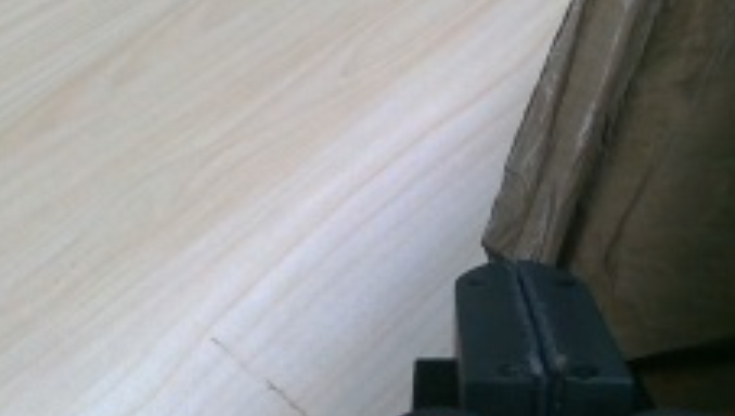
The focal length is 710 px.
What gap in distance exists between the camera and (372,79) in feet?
1.064

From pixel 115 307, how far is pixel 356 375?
90 millimetres

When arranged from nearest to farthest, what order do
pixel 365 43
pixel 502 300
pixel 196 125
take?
pixel 502 300 → pixel 196 125 → pixel 365 43

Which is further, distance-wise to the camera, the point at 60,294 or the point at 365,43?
the point at 365,43

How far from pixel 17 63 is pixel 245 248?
148 millimetres

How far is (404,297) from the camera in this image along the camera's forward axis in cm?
25.6

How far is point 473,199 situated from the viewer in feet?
0.924

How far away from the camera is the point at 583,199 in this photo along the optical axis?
152 mm

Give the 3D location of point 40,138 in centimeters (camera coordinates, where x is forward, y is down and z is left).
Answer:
(31.0, -2.8, 13.2)

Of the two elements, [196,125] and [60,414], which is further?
[196,125]

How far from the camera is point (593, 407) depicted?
0.077 metres

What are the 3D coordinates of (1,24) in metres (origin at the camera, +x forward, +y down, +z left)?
(0.353, -0.083, 0.166)

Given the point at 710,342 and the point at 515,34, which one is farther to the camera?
the point at 515,34

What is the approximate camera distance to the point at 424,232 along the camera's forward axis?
0.896 feet

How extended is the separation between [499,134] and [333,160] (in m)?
0.071

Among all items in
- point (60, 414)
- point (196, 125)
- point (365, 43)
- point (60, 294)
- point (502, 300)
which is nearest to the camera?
point (502, 300)

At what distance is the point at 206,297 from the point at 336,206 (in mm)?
60

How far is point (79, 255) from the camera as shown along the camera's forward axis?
0.897ft

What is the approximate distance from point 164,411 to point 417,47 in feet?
0.644

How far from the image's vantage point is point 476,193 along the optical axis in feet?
0.930

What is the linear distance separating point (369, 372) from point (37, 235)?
137mm

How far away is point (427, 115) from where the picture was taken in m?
0.310

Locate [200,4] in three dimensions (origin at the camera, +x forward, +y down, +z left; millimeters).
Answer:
(358, -96, 78)
